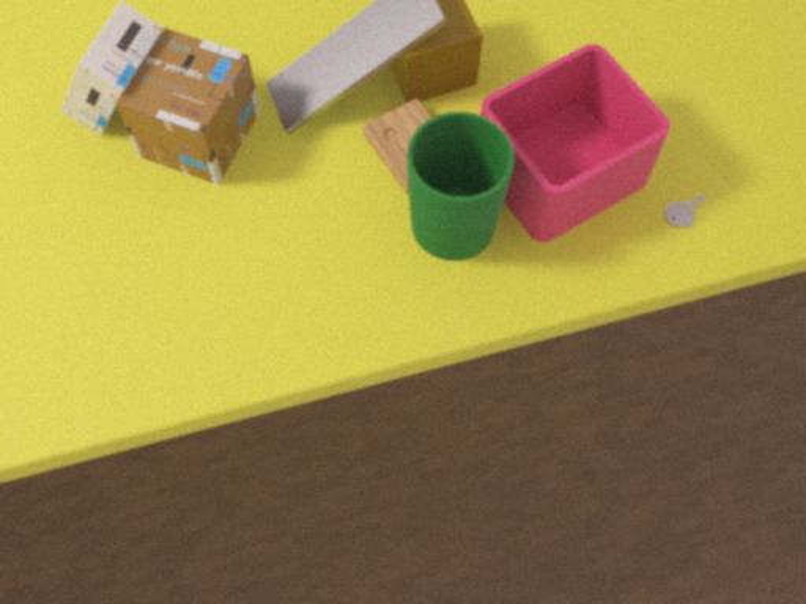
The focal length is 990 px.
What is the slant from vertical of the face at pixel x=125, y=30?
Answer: Approximately 62°
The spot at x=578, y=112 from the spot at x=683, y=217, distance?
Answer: Approximately 5.8 in
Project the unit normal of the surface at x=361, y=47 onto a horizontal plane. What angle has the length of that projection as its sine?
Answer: Approximately 31°
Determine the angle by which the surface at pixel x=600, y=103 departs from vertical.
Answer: Approximately 0°
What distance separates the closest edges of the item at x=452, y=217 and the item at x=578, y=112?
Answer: Approximately 0.4 in
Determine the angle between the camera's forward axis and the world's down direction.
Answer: Approximately 26°
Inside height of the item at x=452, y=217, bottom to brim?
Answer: Approximately 4.2 in
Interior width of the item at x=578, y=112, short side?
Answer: Approximately 4.1 in
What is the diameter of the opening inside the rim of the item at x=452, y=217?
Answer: Approximately 3.2 in
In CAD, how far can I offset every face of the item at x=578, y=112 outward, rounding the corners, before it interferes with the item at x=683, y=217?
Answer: Approximately 1.1 in
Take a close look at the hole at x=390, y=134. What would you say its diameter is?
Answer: Approximately 0.6 in
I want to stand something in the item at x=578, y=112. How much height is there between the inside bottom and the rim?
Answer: Approximately 3.2 in
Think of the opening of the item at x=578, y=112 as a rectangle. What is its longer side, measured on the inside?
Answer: Approximately 4.8 in
